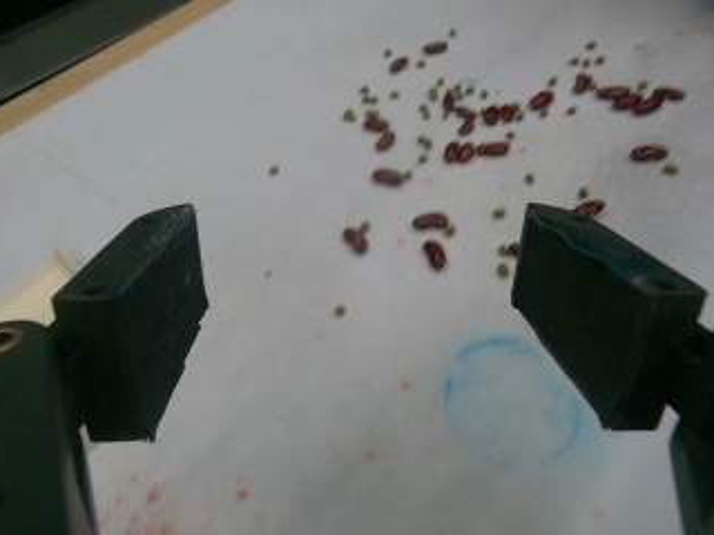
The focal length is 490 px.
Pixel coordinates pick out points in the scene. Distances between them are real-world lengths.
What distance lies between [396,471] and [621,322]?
4.09 inches

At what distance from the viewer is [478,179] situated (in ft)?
0.809

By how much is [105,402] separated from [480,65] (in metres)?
0.305

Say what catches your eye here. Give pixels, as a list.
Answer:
- faint blue ring [512, 400]

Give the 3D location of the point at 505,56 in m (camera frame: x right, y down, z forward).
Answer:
(0.096, -0.137, 0.317)

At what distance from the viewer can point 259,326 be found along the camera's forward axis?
206mm

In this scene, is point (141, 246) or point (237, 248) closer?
point (141, 246)

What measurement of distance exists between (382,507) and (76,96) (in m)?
0.375

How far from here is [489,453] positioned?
6.39 inches

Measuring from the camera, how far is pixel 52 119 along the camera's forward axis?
35.0 centimetres

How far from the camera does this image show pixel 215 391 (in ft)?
0.620

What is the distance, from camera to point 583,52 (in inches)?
12.13

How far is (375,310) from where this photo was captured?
204 millimetres

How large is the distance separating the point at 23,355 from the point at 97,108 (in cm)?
34.6

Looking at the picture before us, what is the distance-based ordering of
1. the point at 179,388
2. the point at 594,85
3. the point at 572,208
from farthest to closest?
1. the point at 594,85
2. the point at 572,208
3. the point at 179,388

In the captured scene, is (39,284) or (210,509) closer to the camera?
(210,509)

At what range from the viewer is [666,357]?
0.261 feet

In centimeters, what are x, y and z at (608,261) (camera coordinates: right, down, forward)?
(4.3, -0.1, 8.6)
